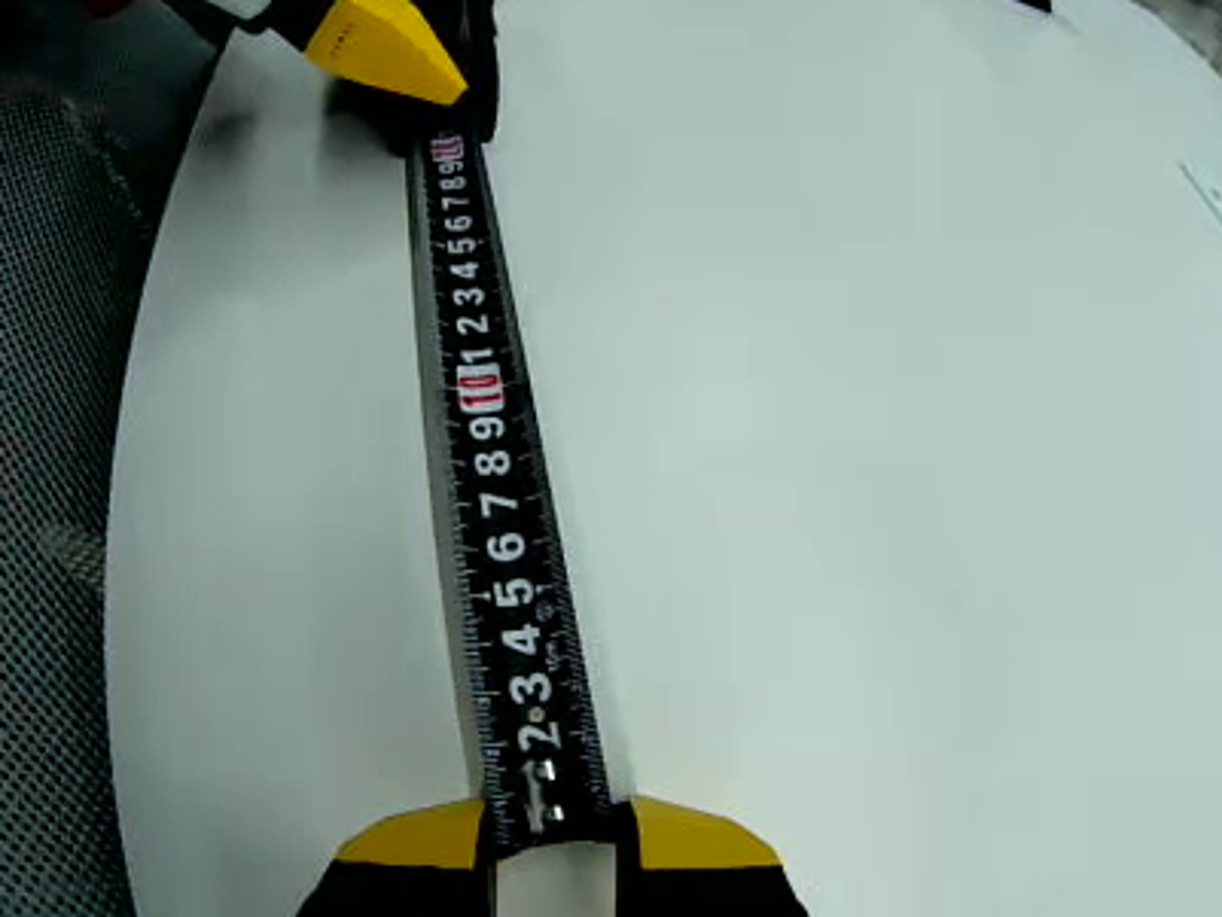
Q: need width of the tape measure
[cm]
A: 2.4
